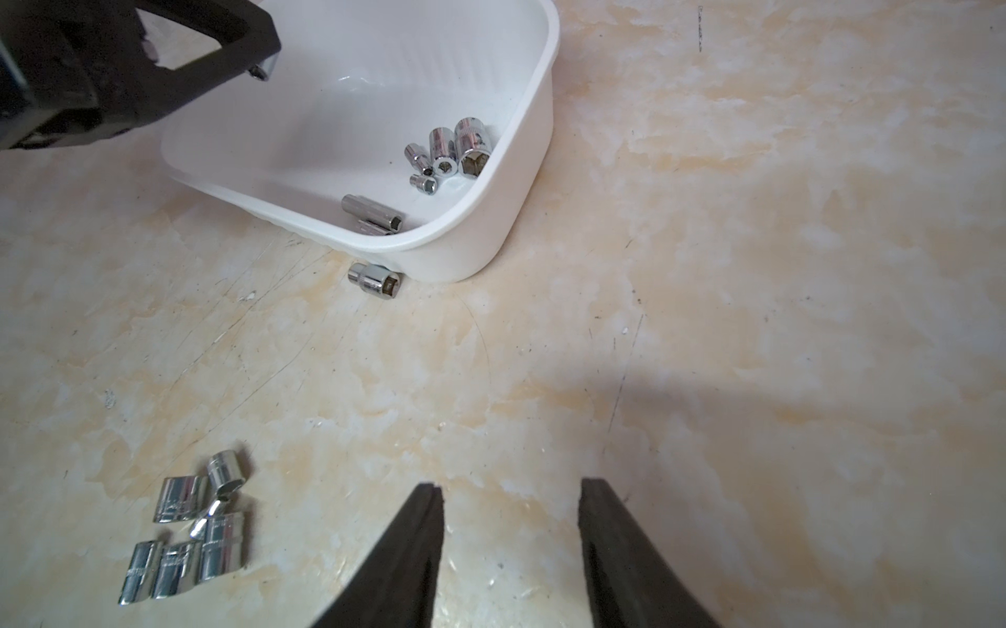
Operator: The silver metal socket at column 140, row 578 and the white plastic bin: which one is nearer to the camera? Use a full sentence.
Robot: Of the silver metal socket at column 140, row 578 and the white plastic bin, the shallower in depth is the silver metal socket.
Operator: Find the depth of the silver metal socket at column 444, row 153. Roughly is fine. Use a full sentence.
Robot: The silver metal socket at column 444, row 153 has a depth from the camera of 23 centimeters.
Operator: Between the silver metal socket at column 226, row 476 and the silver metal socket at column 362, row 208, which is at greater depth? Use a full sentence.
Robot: Out of the silver metal socket at column 226, row 476 and the silver metal socket at column 362, row 208, the one further from the camera is the silver metal socket at column 362, row 208.
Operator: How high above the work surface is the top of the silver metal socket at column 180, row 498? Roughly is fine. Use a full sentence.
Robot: Measured up from the work surface, the highest point of the silver metal socket at column 180, row 498 is at 2 centimeters.
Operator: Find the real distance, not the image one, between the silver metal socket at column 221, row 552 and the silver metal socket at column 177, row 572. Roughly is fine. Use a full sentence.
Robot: The silver metal socket at column 221, row 552 and the silver metal socket at column 177, row 572 are 3 centimeters apart.
